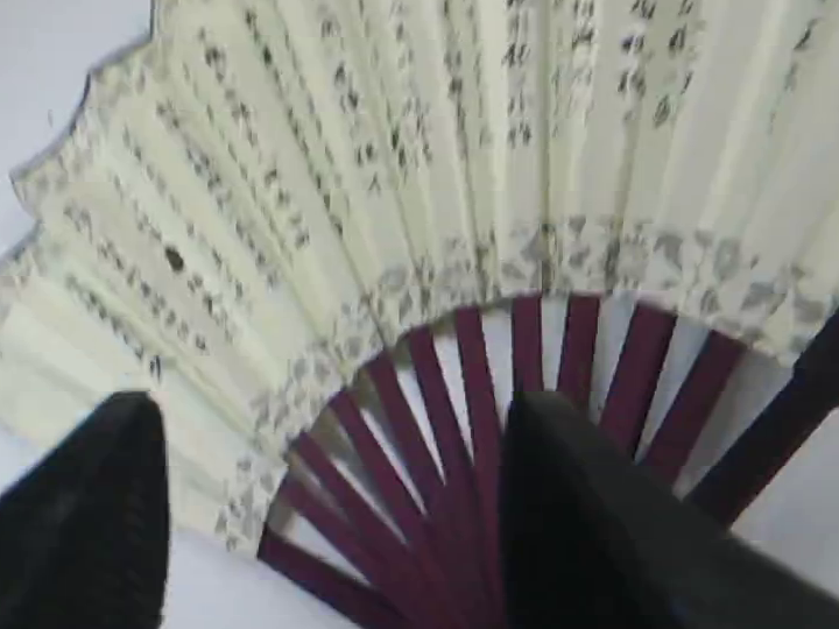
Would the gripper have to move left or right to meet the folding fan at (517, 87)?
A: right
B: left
A

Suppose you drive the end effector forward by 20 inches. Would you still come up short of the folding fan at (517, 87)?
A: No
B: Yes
A

